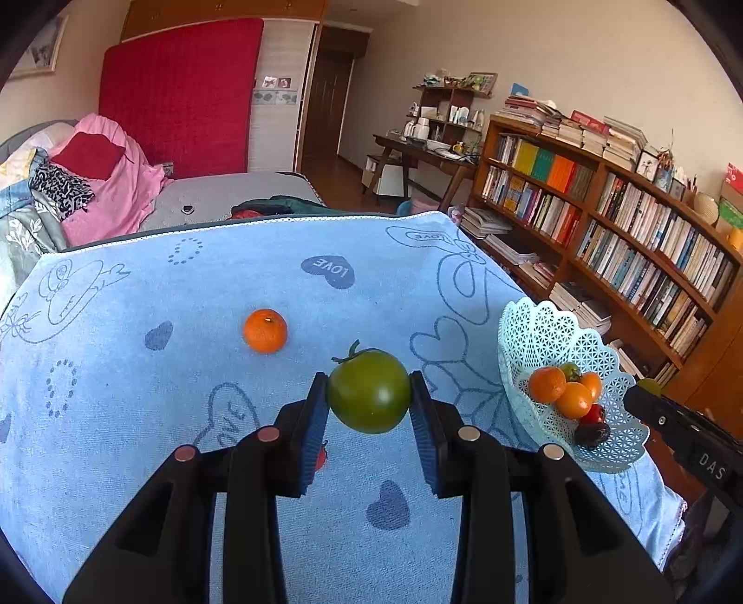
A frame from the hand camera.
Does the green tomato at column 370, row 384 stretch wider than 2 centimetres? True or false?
true
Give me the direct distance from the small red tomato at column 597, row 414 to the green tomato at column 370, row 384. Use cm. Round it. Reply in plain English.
My estimate is 27 centimetres.
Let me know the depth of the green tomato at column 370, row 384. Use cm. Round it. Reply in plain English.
I'd say 11 centimetres.
